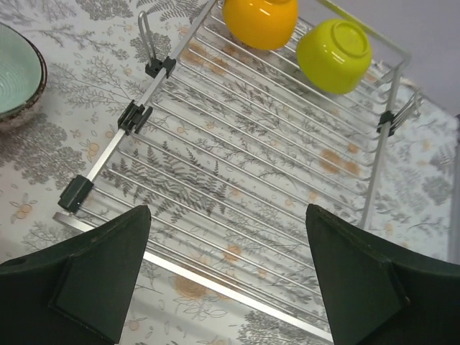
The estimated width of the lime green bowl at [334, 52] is 9.8 cm.
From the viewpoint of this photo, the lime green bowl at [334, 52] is 37.3 cm away.
